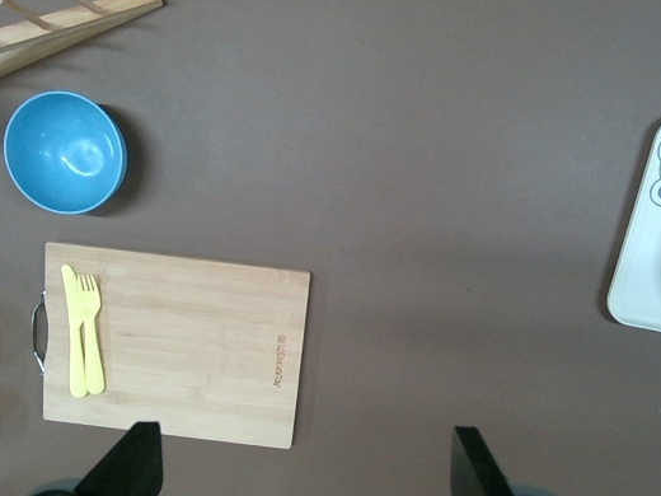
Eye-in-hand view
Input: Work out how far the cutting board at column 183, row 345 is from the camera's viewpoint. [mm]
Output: 626 mm
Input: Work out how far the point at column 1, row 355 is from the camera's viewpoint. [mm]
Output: 645 mm
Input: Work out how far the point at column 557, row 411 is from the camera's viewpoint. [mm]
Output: 641 mm
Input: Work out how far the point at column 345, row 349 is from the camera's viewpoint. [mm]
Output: 635 mm
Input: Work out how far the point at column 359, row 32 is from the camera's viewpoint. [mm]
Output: 587 mm
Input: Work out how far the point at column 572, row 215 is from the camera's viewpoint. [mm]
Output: 611 mm
